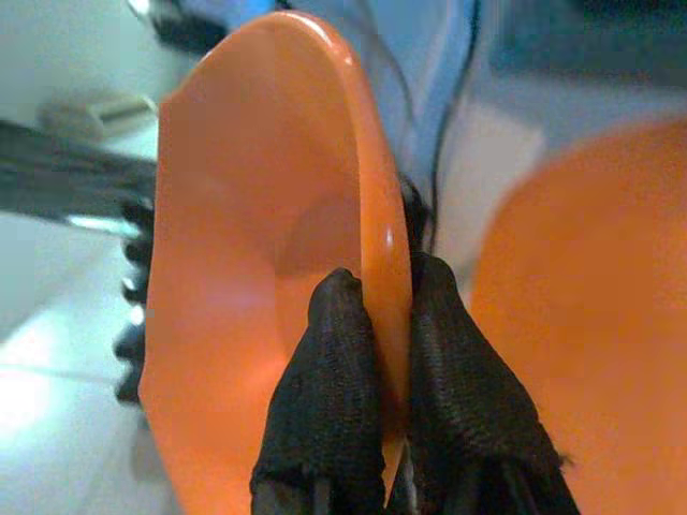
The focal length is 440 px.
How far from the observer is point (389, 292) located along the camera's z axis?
76 millimetres

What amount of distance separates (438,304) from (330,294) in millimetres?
19

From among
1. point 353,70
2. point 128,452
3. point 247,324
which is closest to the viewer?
point 353,70

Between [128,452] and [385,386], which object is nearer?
[385,386]

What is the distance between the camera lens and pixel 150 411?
0.21 metres

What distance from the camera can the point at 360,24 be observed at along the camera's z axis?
0.43 metres

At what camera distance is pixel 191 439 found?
20.2 centimetres

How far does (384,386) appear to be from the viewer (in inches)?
2.95

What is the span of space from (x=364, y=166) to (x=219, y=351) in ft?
0.53

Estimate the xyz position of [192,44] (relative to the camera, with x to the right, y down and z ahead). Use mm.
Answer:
(-171, -237, 480)

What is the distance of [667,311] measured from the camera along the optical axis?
6.71 inches

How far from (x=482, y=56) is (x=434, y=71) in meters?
0.05

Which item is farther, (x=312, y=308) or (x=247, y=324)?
(x=247, y=324)

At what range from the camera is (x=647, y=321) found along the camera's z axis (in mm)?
178

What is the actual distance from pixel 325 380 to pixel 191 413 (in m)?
0.17

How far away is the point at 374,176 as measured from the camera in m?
0.08

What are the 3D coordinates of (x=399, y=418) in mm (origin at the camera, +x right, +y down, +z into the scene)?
(9, 28, 75)

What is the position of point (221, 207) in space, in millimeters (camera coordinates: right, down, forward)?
(-61, -25, 212)

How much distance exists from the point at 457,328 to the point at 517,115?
1.024ft

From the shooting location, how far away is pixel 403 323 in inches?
2.99

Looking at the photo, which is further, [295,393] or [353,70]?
[353,70]

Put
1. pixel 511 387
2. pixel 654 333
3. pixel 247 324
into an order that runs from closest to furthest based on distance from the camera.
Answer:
pixel 511 387 < pixel 654 333 < pixel 247 324

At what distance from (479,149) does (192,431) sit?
1.054ft
